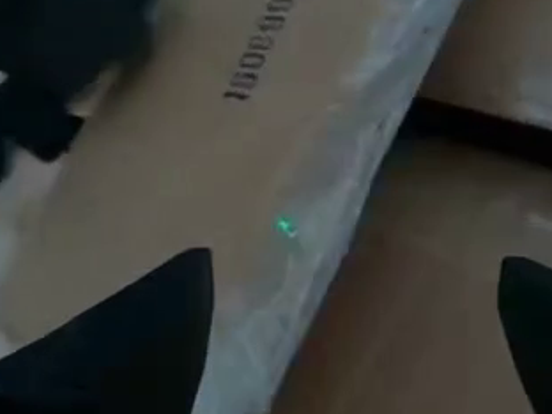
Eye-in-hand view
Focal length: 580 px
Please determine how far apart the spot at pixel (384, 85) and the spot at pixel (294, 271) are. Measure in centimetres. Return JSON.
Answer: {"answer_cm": 6.7}
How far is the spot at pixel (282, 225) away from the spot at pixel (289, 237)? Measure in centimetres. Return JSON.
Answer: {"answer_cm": 0.5}
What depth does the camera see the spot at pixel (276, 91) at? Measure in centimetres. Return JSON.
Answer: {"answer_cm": 20.7}
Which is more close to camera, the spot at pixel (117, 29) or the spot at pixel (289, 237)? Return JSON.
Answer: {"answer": "spot at pixel (289, 237)"}
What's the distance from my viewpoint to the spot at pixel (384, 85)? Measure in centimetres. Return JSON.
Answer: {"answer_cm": 18.4}
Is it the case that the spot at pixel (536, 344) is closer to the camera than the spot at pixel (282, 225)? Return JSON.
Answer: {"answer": true}
